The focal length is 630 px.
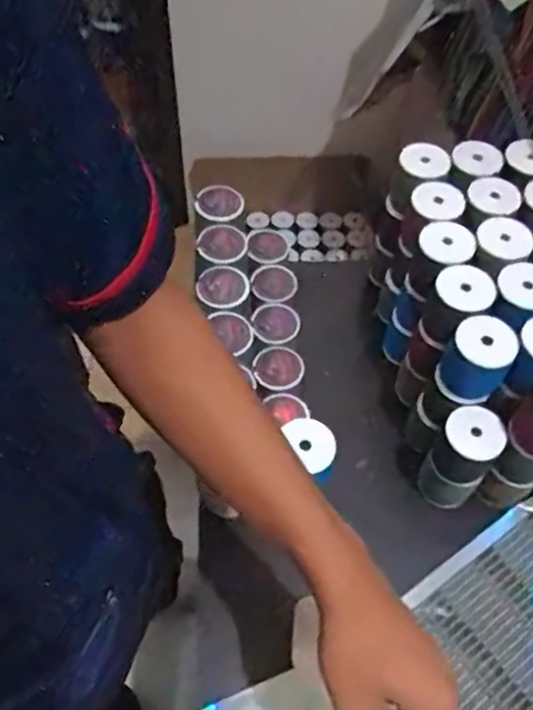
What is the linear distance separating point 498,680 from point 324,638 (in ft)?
0.978

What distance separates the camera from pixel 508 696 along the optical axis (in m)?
0.571

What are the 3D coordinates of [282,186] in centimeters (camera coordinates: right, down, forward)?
(4.1, -42.1, 158.0)

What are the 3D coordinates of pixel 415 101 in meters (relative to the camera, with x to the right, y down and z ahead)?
(0.268, -0.458, 1.139)

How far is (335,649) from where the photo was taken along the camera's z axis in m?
0.377

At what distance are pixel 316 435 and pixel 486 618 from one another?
0.251 meters

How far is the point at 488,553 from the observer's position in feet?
2.081

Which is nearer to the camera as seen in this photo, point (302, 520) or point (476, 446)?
point (302, 520)

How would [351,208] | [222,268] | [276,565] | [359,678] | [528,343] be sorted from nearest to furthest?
[359,678], [528,343], [276,565], [222,268], [351,208]

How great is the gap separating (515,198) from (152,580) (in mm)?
549

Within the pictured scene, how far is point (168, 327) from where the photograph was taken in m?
0.402

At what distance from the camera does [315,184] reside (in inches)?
59.80

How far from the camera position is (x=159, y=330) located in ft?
1.320

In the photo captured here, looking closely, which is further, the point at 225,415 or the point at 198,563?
the point at 198,563

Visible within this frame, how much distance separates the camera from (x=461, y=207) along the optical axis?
649 mm

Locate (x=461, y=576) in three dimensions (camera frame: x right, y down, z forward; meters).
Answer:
(0.195, 0.222, 0.621)

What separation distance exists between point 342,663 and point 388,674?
0.028 meters

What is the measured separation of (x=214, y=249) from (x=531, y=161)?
0.362 meters

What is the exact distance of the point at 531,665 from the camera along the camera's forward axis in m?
0.584

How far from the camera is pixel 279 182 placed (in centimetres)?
157.8

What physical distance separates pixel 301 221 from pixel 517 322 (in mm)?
1066

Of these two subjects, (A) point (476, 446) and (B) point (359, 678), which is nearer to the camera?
(B) point (359, 678)

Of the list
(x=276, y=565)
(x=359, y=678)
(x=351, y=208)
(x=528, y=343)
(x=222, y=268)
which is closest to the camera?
(x=359, y=678)
